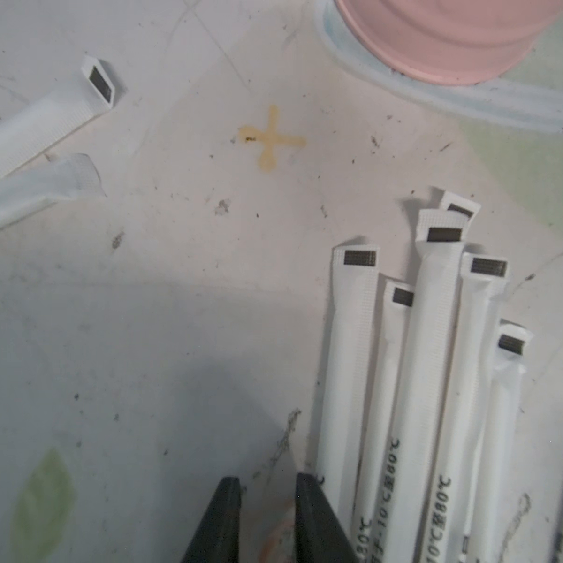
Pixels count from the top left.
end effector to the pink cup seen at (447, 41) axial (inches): 2.7
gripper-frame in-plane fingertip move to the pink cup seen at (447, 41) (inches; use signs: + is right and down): [2.4, -4.4]
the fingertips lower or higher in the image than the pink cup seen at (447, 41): lower
